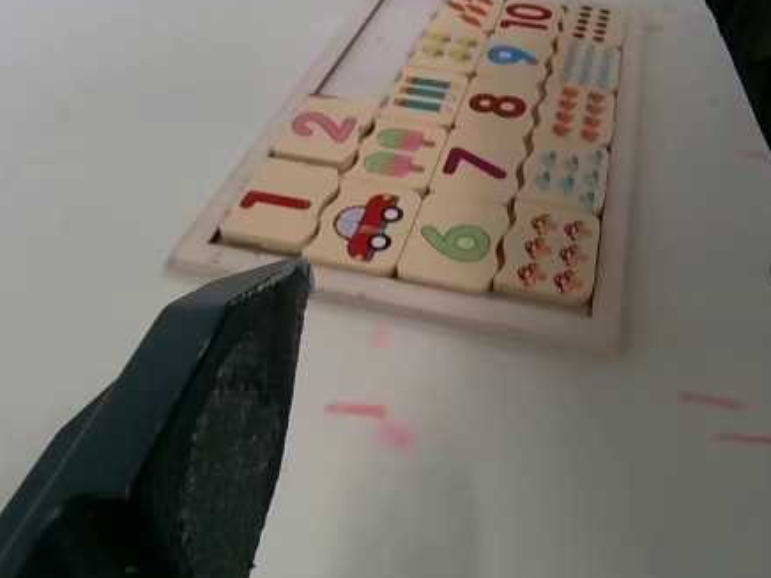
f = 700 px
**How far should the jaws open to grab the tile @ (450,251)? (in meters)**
Somewhere near 0.026 meters.

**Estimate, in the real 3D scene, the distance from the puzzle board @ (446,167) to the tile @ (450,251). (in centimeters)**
Close to 4.0 centimeters.

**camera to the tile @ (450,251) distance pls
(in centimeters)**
Looks like 20.4 centimeters.

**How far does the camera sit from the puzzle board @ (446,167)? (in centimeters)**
It's about 23.4 centimeters away.

